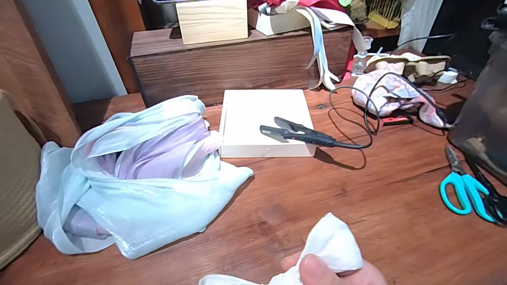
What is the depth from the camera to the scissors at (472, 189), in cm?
46.3
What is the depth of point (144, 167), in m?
0.390
